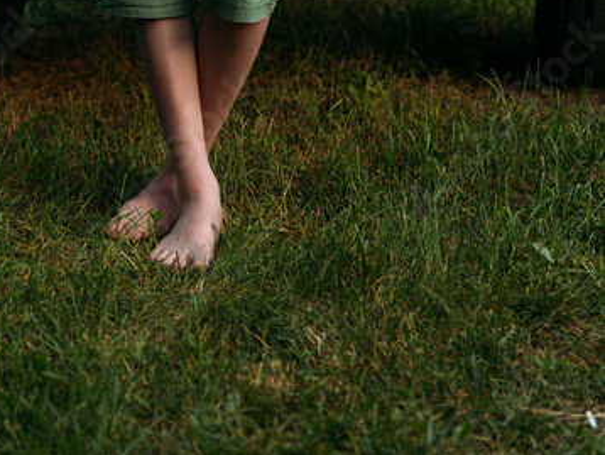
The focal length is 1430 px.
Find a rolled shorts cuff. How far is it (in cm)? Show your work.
Location: (147, 7)
Opposite edges: (97, 5), (196, 7)
Apparent size = √((196 − 97)² + (7 − 5)²) = 99 px
Actual size ≈ 22.0 cm
Depth = focal length × actual size / apparent size = 1430 × 22.0 / 99 = 317.8 cm
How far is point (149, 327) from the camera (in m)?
2.906
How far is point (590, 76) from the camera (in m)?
3.822
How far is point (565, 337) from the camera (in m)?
2.854
